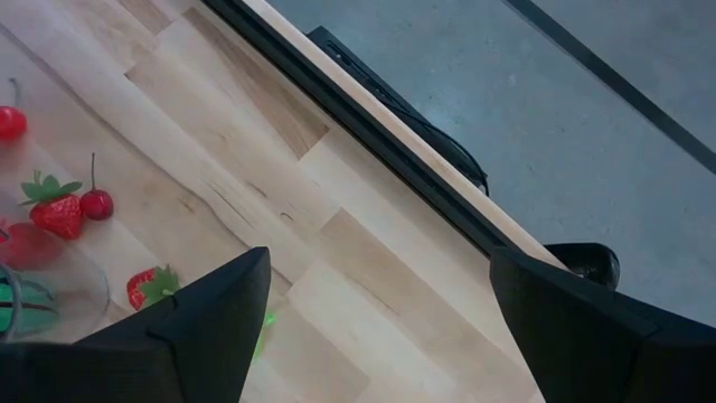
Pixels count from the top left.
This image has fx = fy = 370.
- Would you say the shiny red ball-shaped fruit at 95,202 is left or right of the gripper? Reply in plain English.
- The shiny red ball-shaped fruit at 95,202 is positioned to the gripper's left.
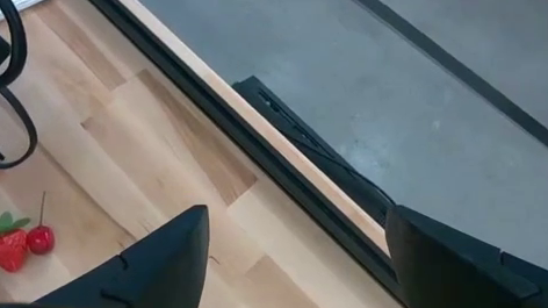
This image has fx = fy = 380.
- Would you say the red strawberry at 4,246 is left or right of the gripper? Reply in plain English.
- The red strawberry at 4,246 is positioned to the gripper's left.
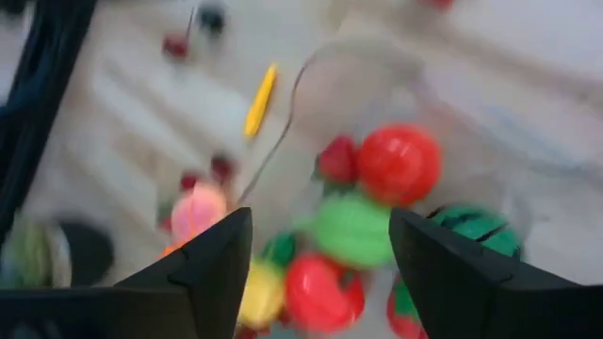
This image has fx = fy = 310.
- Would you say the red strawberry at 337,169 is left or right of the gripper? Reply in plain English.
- The red strawberry at 337,169 is positioned to the gripper's right.
